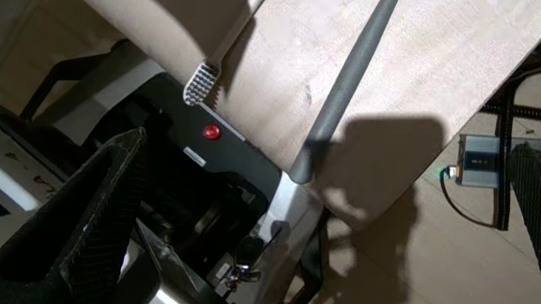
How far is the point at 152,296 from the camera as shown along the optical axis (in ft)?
1.201

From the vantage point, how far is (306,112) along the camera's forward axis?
0.818 feet

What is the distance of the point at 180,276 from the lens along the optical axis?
390 millimetres

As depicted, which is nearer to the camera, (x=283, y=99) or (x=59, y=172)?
(x=283, y=99)

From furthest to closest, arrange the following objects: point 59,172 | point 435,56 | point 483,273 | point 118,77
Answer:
point 483,273 > point 118,77 > point 59,172 > point 435,56

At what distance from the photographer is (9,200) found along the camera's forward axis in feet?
1.160

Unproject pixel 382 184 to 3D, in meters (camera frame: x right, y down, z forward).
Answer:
(0.057, 0.016, 0.243)

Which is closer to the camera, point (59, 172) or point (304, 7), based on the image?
point (304, 7)

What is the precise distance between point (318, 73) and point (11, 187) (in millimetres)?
246

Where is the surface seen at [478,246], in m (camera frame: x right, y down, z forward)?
(0.415, 0.188, 0.938)

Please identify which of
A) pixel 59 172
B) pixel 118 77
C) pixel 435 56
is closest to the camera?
pixel 435 56

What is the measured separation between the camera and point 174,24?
0.856 feet

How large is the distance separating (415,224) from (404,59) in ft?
2.552

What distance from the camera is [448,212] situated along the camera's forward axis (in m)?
0.944

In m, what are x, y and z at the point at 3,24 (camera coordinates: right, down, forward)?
(-0.609, -0.291, 1.126)

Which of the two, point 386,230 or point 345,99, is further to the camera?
point 386,230

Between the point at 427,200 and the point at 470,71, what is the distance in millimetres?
761

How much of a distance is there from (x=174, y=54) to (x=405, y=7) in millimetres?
124

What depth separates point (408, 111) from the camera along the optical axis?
0.239m

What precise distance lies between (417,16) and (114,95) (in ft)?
1.946

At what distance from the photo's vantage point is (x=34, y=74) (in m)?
1.125

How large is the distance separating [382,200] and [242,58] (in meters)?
0.103

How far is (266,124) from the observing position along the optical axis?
0.255 meters
